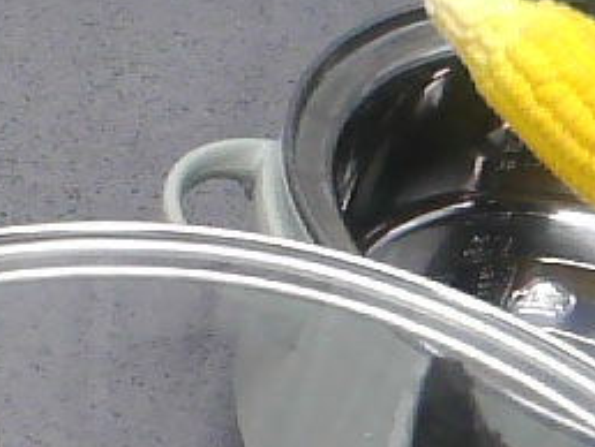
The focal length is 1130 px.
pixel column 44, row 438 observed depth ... 41.3 cm
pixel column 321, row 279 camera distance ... 20.5 cm
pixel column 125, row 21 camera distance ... 66.4 cm
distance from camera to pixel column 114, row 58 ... 63.0 cm
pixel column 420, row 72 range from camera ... 40.9 cm
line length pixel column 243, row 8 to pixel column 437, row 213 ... 28.1 cm
